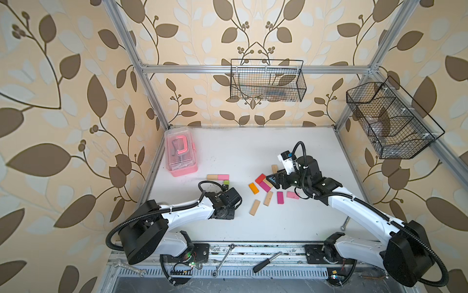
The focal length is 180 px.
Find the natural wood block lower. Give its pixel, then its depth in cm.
(256, 203), 89.0 cm
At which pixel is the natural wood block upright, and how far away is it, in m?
(269, 195), 0.917 m
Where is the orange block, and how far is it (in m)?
(255, 190), 0.932 m
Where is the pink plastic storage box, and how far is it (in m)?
(180, 149), 0.960 m
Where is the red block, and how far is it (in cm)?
(258, 180), 96.8 cm
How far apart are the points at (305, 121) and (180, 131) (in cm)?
82.7
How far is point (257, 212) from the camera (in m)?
0.87
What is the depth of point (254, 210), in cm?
87.2
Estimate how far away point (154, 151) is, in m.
1.14
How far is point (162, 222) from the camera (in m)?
0.44
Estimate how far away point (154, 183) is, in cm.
97.8
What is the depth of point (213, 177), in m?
0.98
